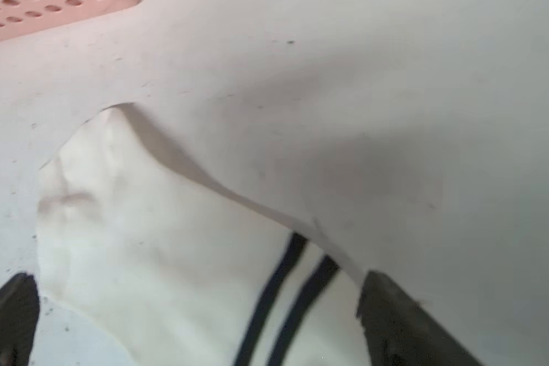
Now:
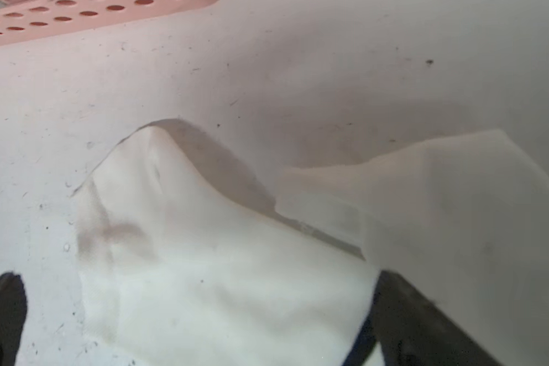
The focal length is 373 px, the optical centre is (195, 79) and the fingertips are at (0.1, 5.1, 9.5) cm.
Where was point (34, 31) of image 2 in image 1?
out of view
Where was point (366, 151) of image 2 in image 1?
[240, 117]
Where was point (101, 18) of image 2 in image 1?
[45, 19]
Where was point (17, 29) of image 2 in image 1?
out of view
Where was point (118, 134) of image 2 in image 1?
[59, 116]
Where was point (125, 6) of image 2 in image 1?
[60, 6]
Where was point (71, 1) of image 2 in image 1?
[13, 0]
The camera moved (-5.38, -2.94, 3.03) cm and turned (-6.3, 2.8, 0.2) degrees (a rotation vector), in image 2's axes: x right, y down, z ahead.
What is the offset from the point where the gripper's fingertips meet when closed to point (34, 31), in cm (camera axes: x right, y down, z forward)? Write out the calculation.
In image 1: out of view, so can't triangulate
Depth by eye: about 19.6 cm
Right of the camera = (x - centre x) * depth / focal length = (34 - 195) * 19.6 / 373 = -8.5 cm
Down from the camera = (y - centre y) * depth / focal length = (31 - 79) * 19.6 / 373 = -2.5 cm
From the fingertips = (right, down, depth) - fingertips = (-8.5, -2.5, 19.6) - (0.1, 5.1, 9.5) = (-8.6, -7.6, 10.1) cm
Between the fingers? no
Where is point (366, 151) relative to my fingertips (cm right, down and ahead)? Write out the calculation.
In image 1: (240, 117)
Lens distortion: small
Without the rotation = (240, 117) rotated by (6.3, -2.8, -0.2) degrees = (221, 76)
Shift in x = 221 - 366 = -145 px
Pixels from centre = 221 - 195 = 26 px
Depth = (focal length * move right - pixels from centre * move ahead) / shift = (373 * (-5.38) - 26 * 3.03) / (-145) = (-2006.74 - 78.78) / (-145) = -2085.52 / (-145) = 14.4 cm
Right of the camera: about 6.6 cm
Down from the camera: about 2.6 cm
From the fingertips = (right, down, depth) - fingertips = (6.6, 2.6, 14.4) - (0.1, 5.1, 9.5) = (6.5, -2.5, 4.9) cm
Between the fingers? no
